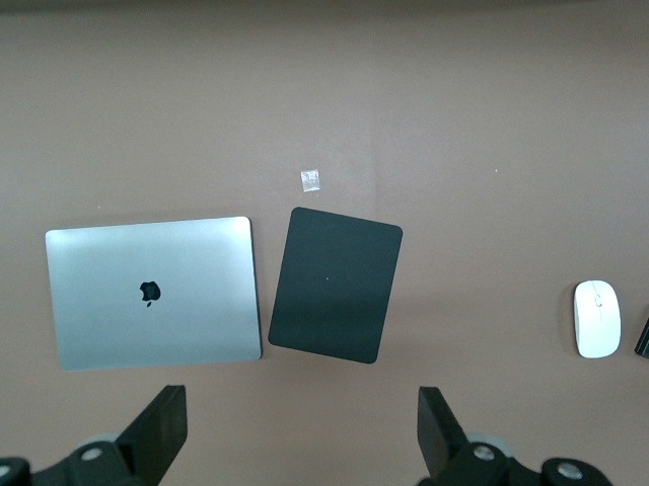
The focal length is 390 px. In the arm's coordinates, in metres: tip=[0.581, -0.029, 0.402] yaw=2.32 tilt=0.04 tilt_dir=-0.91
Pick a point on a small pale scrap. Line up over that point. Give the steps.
Small pale scrap: at (309, 176)
Going straight down, the gripper lands at: (332, 266)
Offset right in the picture: about -0.029 m
Offset up in the picture: about 0.130 m
Picture right, in the arm's axes = (cos(yaw), sin(yaw)) = (cos(2.32), sin(2.32)) = (-0.681, 0.732)
Picture up, in the arm's axes = (-sin(yaw), cos(yaw)) = (-0.732, -0.681)
Move = offset right * picture right + offset up * picture up = -0.029 * (-0.681, 0.732) + 0.130 * (-0.732, -0.681) = (-0.075, -0.110) m
New position = tip + move = (0.581, -0.029) + (-0.075, -0.110) = (0.506, -0.139) m
Length of the move = sqrt((-0.075)^2 + (-0.110)^2) = 0.133 m
Already lined up (within 0.02 m)? 0.133 >= 0.02, so no
